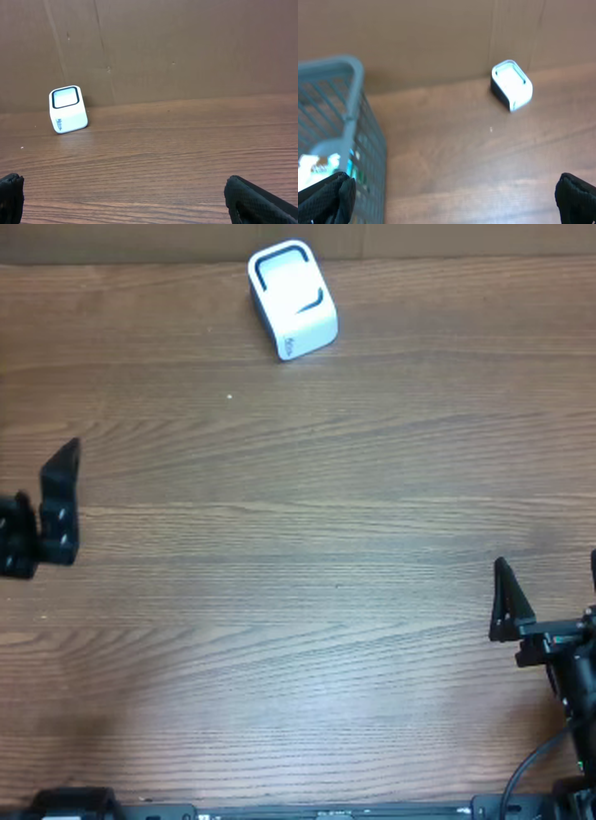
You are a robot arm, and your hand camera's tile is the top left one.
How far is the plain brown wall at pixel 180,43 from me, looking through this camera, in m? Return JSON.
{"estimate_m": 0.558}
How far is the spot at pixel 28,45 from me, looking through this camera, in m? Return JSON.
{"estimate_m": 0.582}
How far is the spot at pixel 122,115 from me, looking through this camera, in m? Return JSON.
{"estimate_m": 0.576}
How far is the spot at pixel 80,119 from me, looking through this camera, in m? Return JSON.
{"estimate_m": 0.514}
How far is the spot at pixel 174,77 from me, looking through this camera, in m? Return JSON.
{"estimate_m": 0.599}
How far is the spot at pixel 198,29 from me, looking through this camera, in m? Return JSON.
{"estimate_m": 0.541}
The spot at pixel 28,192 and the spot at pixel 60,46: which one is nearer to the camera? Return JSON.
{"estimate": "spot at pixel 28,192"}
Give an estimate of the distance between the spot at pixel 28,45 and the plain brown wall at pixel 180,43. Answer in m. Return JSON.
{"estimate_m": 0.458}
